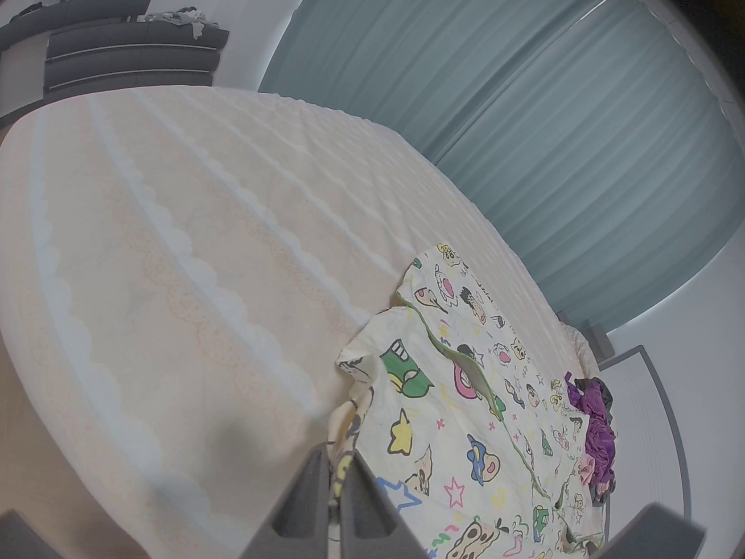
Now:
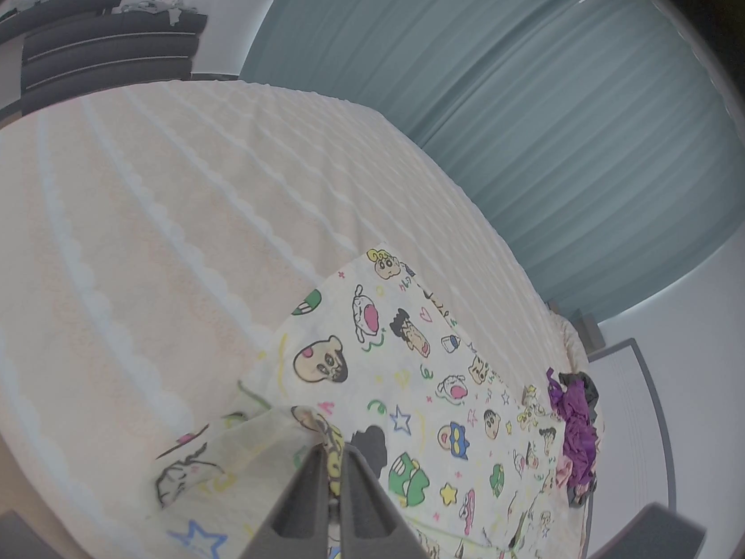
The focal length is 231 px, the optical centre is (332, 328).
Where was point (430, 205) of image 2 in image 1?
[455, 219]
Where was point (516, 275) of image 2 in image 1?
[530, 286]
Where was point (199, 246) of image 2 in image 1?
[293, 232]
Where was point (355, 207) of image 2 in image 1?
[403, 215]
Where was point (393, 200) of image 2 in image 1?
[428, 212]
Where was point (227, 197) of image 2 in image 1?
[305, 194]
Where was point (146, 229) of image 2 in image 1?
[239, 209]
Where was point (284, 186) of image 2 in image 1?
[346, 191]
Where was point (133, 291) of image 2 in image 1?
[238, 262]
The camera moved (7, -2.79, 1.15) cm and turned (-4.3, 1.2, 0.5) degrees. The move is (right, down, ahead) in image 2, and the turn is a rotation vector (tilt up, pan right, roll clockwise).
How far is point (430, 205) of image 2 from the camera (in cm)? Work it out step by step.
In image 1: (455, 219)
Lens distortion: too large to triangulate
Depth by eye ≈ 51.0 cm
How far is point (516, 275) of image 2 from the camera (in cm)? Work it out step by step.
In image 1: (530, 286)
Lens distortion: too large to triangulate
Depth by eye ≈ 76.7 cm
